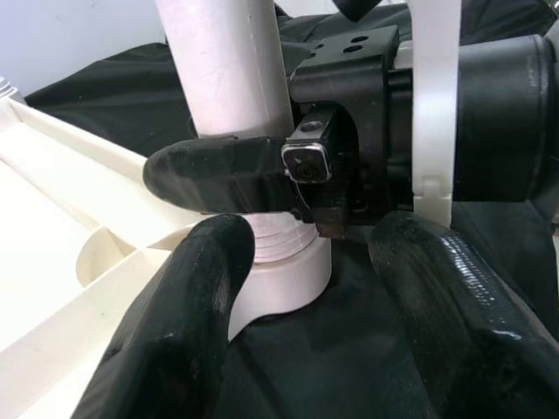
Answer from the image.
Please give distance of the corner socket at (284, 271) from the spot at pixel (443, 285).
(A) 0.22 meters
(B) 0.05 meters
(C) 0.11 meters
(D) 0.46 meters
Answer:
C
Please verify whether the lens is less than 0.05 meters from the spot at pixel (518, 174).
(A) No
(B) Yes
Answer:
A
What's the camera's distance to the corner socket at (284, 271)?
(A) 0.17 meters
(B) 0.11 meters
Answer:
A
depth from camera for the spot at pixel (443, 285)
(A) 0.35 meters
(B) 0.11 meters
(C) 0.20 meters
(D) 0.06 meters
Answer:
D
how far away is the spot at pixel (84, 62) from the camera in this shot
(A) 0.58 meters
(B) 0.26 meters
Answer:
A
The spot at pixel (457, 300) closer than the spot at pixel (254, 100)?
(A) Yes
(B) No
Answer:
A
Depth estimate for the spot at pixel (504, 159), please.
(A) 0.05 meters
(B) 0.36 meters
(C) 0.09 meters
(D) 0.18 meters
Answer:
C
